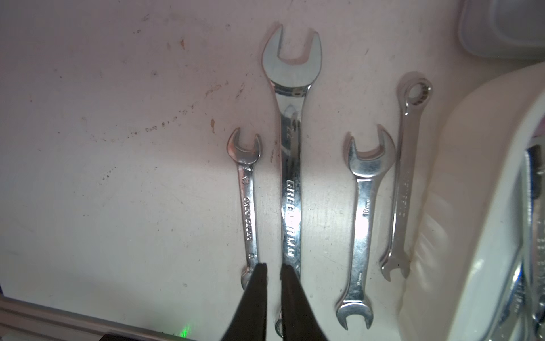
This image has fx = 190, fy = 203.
Forward gap along the gripper's axis between gripper tips and the chrome wrench at (292, 79)? Answer: Around 9.4 centimeters forward.
sideways and vertical correction to aim the gripper at the chrome wrench at (292, 79)? Answer: Needs 1.5 centimeters to the right and 7.9 centimeters up to point at the chrome wrench at (292, 79).
Can you tell how far the small wrench at (394, 259) is from the camera? Answer: I'd say 16.2 centimeters.
Which way, and how far, should the hand shift sideways to be centered on the small wrench at (394, 259)? Answer: It's 10.4 centimeters to the right.
